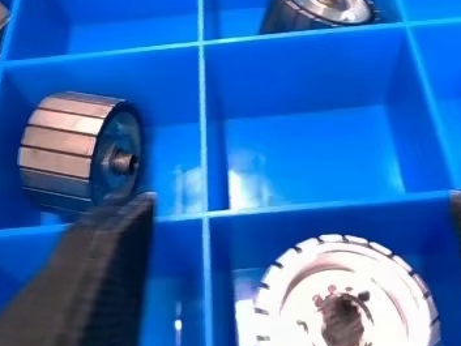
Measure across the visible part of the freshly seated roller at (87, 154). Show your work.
True size ≈ 3.3 cm
Endpoints: (18, 154), (141, 154)
Size in pixels = 141 − 18 = 123 px
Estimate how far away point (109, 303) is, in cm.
7.0
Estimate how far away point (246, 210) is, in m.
0.112
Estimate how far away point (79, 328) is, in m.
0.061
